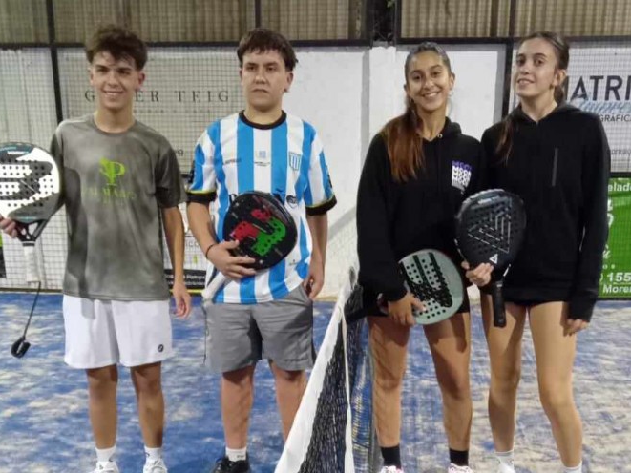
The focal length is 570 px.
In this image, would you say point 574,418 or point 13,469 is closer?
point 574,418

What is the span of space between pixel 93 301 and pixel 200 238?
1.59 ft

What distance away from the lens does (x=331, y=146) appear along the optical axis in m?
5.14

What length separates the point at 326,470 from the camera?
1.68m

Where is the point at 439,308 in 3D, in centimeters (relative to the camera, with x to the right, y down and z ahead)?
(47, 27, 217)

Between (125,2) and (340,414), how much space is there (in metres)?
4.48

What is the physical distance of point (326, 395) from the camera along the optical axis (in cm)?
176

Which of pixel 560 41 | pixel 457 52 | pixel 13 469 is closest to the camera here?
pixel 560 41

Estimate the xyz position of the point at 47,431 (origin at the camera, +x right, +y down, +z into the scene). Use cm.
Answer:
(-140, 102, 299)

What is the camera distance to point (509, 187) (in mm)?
2120

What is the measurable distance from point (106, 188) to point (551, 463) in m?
2.30

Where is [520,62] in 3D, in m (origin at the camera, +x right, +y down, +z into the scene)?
(0.75, -0.64, 2.10)

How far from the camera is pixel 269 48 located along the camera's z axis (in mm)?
2113

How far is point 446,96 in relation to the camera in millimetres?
2089

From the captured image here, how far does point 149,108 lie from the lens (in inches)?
203

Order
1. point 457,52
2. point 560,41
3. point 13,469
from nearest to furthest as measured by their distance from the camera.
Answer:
1. point 560,41
2. point 13,469
3. point 457,52

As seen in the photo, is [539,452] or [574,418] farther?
[539,452]

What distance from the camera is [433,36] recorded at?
498 centimetres

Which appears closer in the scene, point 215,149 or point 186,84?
point 215,149

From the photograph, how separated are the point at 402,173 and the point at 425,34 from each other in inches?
132

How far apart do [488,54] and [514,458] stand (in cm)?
345

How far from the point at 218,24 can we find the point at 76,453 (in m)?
3.78

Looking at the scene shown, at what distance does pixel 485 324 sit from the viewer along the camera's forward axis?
230cm
